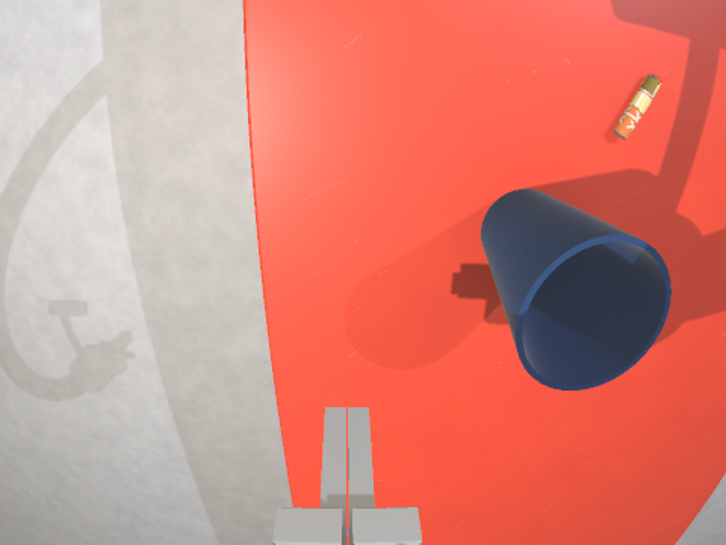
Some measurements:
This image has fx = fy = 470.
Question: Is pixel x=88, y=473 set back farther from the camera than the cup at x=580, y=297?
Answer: Yes

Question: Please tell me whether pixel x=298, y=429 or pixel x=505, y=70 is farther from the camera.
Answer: pixel x=298, y=429

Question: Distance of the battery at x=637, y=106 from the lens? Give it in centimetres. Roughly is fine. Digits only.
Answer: 23

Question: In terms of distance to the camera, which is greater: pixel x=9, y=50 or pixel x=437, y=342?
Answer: pixel x=9, y=50

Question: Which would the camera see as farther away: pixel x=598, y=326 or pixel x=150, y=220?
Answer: pixel x=150, y=220

